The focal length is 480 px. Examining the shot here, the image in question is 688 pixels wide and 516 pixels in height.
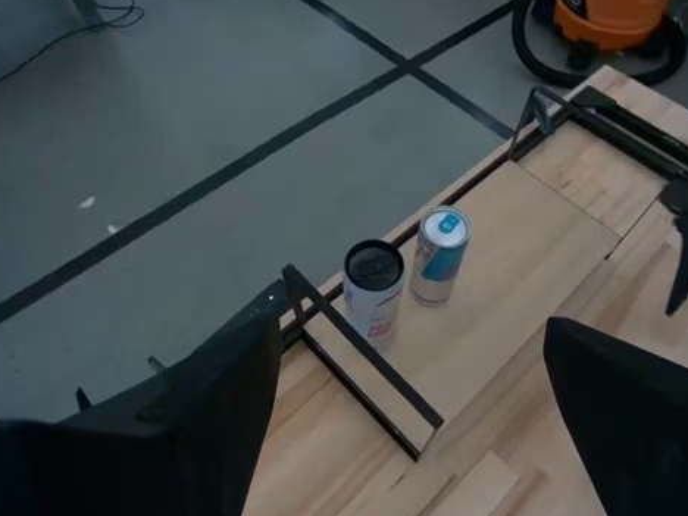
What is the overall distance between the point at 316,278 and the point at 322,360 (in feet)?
3.36

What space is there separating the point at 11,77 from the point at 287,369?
2327mm

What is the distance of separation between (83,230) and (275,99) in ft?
3.07

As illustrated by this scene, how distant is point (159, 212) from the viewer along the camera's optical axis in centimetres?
178.8

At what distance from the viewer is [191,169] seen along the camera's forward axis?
1898 millimetres

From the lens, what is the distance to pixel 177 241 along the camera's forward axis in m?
1.71

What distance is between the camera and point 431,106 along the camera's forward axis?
6.828 ft

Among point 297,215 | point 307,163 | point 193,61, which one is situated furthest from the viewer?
point 193,61

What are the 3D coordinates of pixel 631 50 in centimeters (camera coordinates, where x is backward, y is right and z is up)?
(-222.2, 141.5, 102.3)

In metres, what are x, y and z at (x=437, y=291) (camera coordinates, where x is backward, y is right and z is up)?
(-0.546, 0.109, -0.039)

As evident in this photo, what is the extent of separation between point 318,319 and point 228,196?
1340 mm

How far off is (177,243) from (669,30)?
249.7cm

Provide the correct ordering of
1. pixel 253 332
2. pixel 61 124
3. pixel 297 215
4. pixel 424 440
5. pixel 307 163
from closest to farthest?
pixel 253 332 → pixel 424 440 → pixel 297 215 → pixel 307 163 → pixel 61 124

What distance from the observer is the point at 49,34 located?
7.755ft

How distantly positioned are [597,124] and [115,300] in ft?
4.83

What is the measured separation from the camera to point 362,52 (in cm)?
230.1

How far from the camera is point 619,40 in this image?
2094 mm

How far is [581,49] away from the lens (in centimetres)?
217.7

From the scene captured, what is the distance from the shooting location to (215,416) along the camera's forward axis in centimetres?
7.2

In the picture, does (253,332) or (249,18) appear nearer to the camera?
(253,332)

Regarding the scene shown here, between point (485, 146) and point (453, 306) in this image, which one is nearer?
point (453, 306)

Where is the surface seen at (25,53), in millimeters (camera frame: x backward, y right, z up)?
(-2291, -1452, 937)
